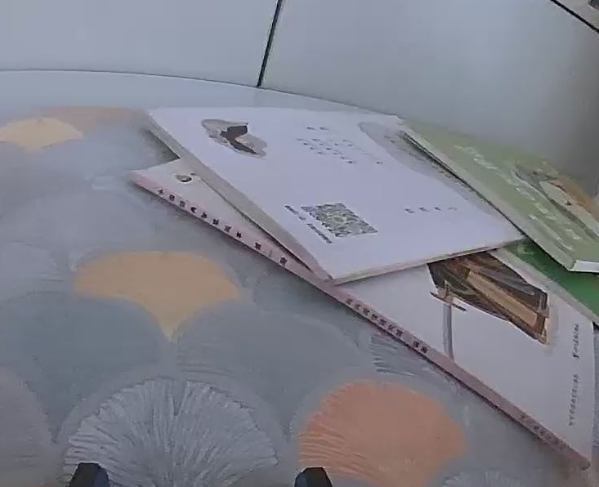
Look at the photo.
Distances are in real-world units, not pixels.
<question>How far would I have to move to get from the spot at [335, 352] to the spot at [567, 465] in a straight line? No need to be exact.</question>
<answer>10 cm</answer>
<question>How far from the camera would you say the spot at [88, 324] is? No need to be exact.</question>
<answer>14 cm</answer>
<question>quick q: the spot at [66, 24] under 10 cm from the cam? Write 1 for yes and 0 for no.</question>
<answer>0</answer>
